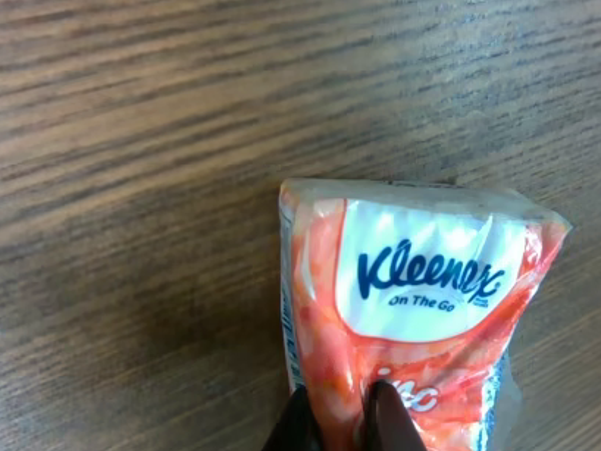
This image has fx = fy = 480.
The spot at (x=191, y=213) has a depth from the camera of 0.089 m.
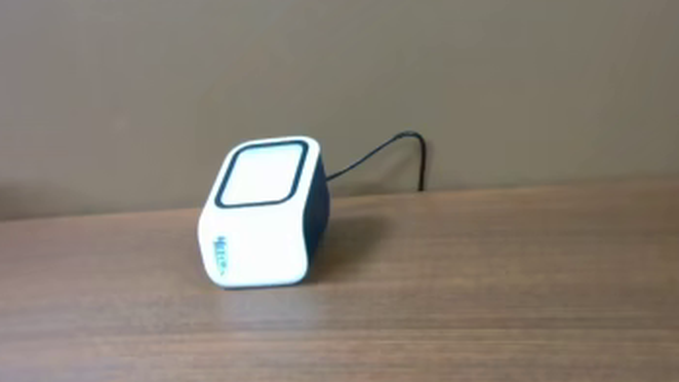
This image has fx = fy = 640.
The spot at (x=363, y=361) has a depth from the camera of 0.412 m.
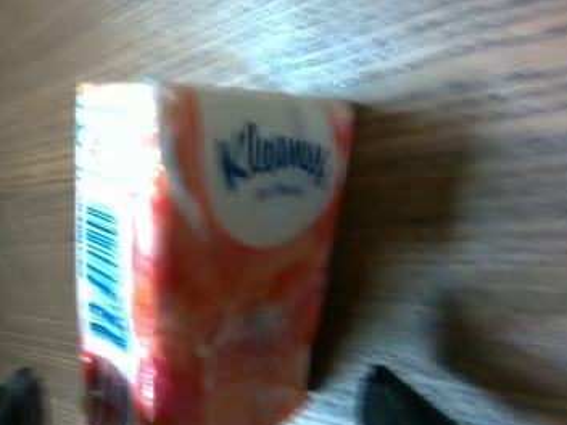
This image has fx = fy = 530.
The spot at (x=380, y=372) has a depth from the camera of 0.092 m.
